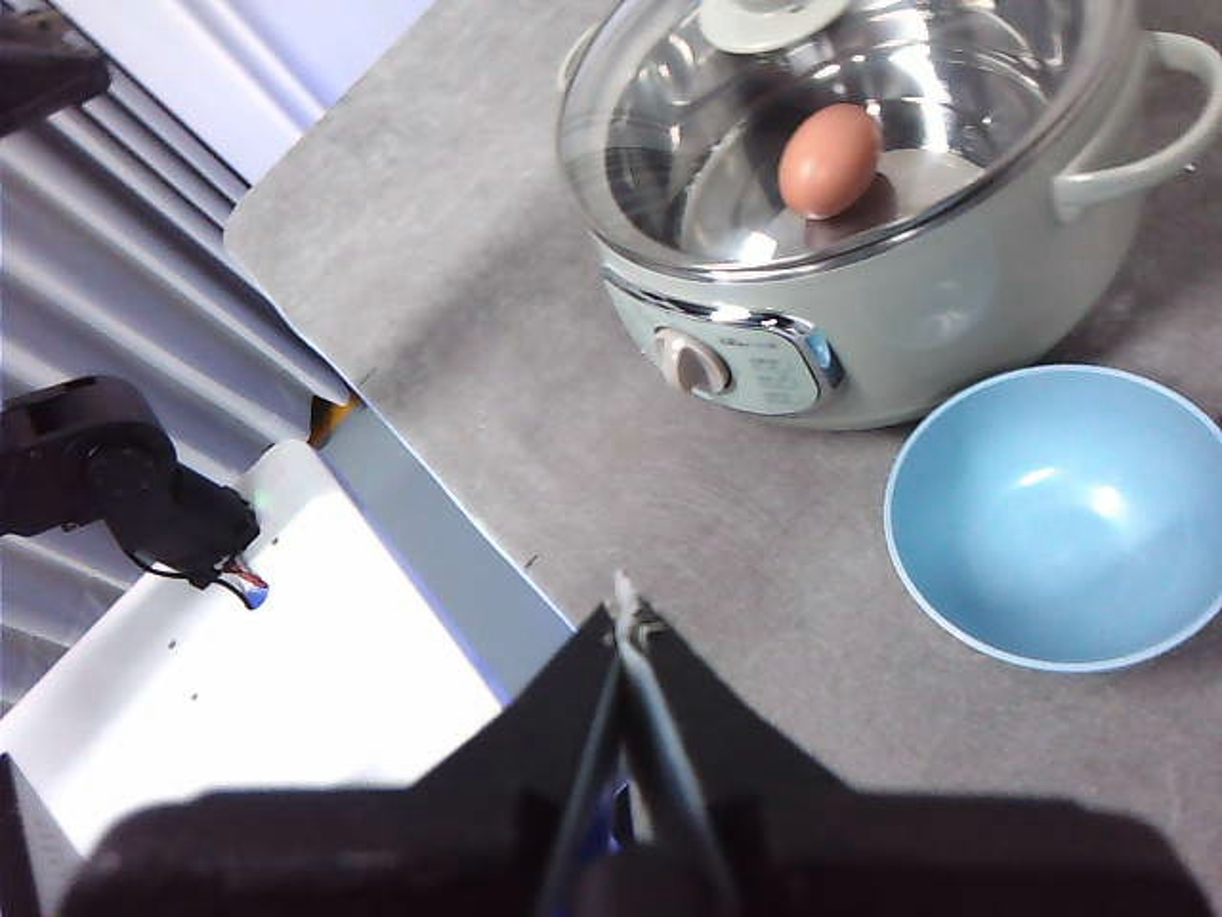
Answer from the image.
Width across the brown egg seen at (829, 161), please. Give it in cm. Probably around 4.3 centimeters.
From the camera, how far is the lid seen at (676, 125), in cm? It's 45.2 centimeters away.
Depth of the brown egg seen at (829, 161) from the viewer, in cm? It's roughly 39.7 centimeters from the lens.
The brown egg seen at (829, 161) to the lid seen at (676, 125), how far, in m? About 0.094 meters.
